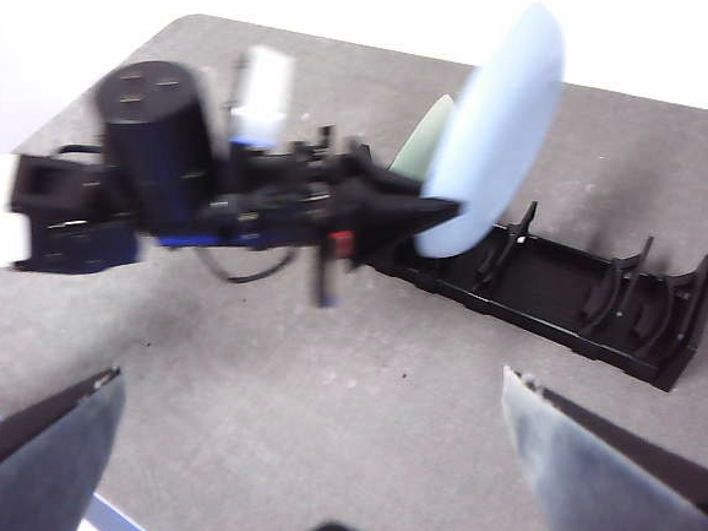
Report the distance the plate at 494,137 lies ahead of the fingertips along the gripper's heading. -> 261 millimetres
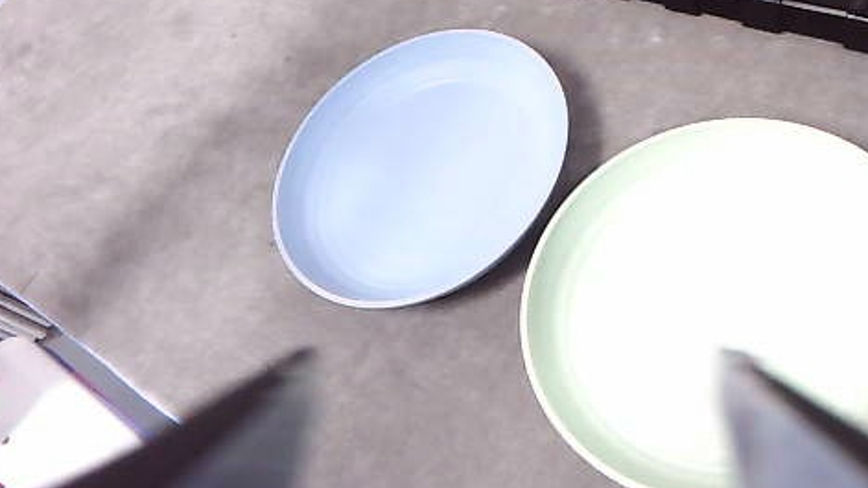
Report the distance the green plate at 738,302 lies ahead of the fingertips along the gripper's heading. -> 253 millimetres
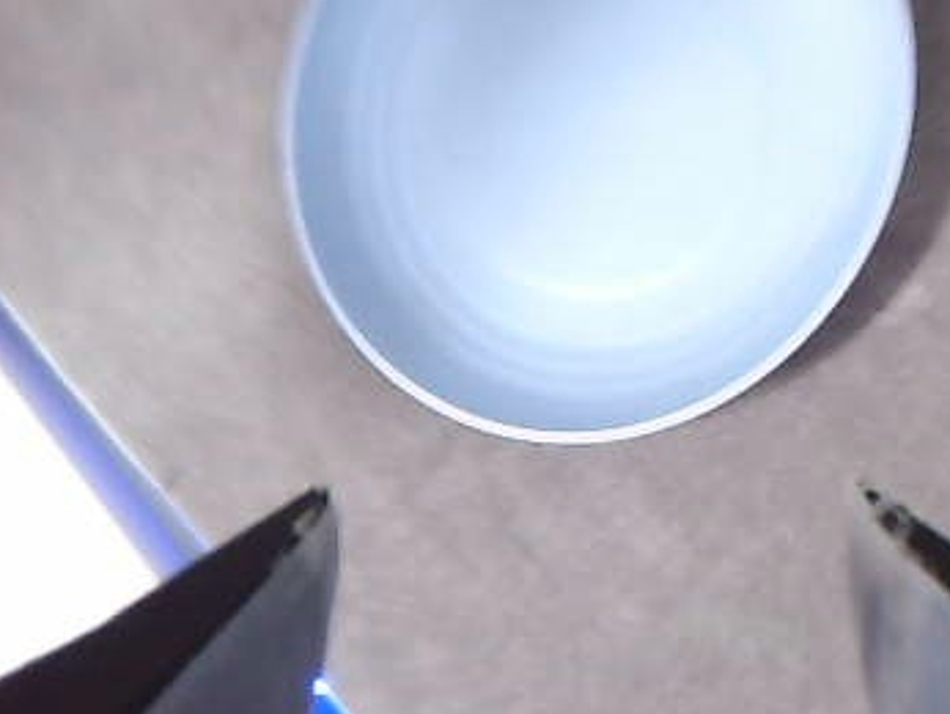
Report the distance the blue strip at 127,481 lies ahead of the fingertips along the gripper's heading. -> 268 millimetres
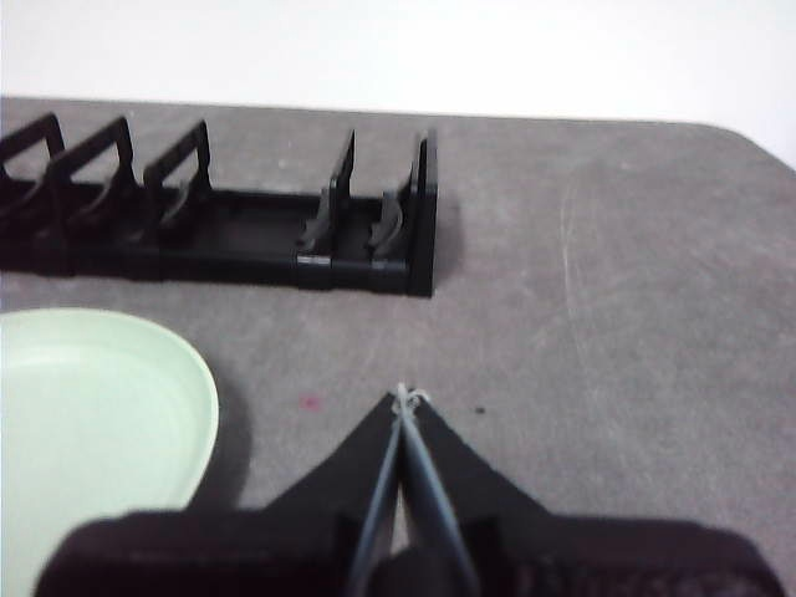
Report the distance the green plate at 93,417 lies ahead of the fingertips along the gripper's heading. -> 124 millimetres
